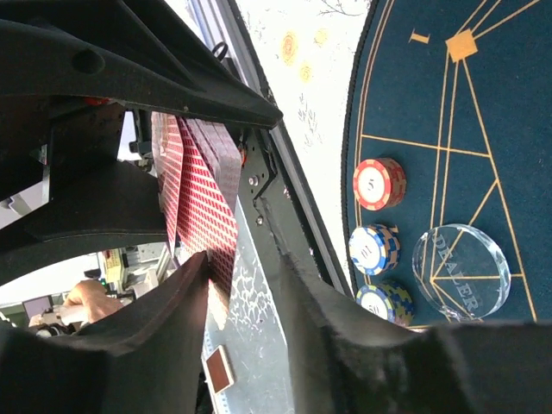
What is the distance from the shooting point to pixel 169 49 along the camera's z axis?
0.521 ft

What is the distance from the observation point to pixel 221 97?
14.8 centimetres

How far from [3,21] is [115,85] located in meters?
0.035

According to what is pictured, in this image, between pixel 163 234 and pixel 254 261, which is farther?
pixel 254 261

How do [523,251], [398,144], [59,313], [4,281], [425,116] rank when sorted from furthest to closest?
1. [59,313]
2. [398,144]
3. [425,116]
4. [523,251]
5. [4,281]

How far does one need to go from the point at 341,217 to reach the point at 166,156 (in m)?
0.230

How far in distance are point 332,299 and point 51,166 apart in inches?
5.54

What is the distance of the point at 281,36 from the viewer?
414mm

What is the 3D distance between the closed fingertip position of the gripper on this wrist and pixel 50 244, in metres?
0.085

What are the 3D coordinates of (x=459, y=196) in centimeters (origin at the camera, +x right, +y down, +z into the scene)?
(12.0, -0.7, 25.4)

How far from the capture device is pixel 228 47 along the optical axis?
52.9 cm

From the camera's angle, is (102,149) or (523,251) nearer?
(102,149)

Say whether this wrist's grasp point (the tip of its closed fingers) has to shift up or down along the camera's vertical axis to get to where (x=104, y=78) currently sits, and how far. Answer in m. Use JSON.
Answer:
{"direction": "up", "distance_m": 0.062}

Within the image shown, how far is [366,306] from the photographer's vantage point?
1.010 ft

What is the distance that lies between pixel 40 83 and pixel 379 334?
4.54 inches

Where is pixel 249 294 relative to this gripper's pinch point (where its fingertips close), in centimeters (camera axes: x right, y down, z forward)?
(-2.8, 11.4, 41.9)

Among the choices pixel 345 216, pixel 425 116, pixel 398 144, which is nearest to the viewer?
pixel 425 116

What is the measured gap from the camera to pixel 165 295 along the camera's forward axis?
9.3 cm

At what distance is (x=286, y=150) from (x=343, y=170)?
11.9 centimetres

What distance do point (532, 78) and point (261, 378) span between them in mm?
513

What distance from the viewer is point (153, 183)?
203 mm

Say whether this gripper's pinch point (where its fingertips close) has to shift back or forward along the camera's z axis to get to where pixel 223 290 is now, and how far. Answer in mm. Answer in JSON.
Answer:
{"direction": "back", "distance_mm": 21}

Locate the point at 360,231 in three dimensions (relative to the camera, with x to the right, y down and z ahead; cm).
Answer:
(6.9, 2.0, 31.4)

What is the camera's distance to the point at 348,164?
1.120ft

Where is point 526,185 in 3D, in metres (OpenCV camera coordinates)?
(0.140, -0.012, 0.218)

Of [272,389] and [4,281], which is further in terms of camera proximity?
[272,389]

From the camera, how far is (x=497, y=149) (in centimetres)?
23.0
